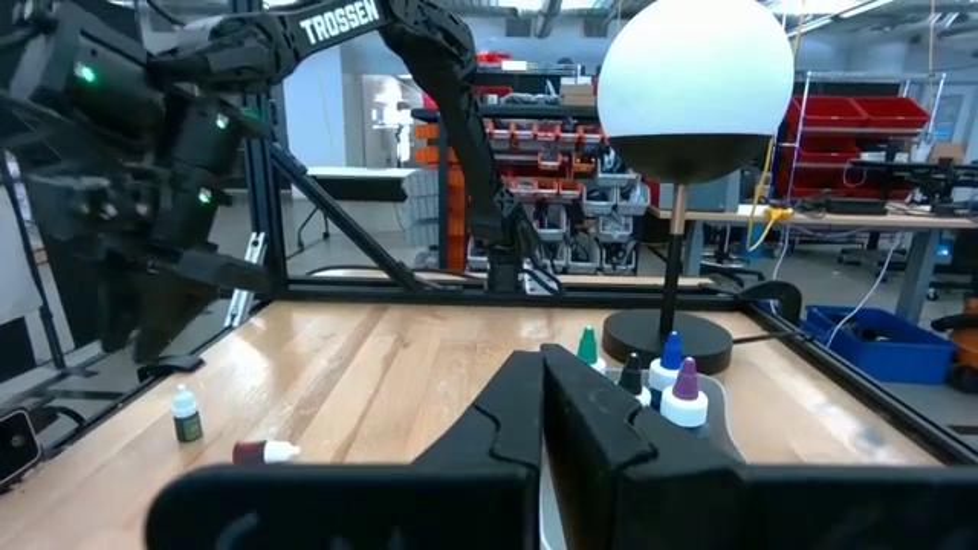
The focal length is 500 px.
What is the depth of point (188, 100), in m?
0.360
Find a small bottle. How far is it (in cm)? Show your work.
Location: (185, 402)
Opposite edges: (180, 385), (191, 440)
Apparent span = sqrt((191 - 180)^2 + (440 - 385)^2) = 56 px
Actual span: about 4.8 cm
Distance = focal length * actual span / apparent span = 500 * 4.8 / 56 = 42.9 cm
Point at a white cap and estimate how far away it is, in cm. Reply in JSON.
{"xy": [280, 449], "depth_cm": 38.5}
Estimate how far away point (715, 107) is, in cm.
46.6
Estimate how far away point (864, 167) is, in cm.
351.9
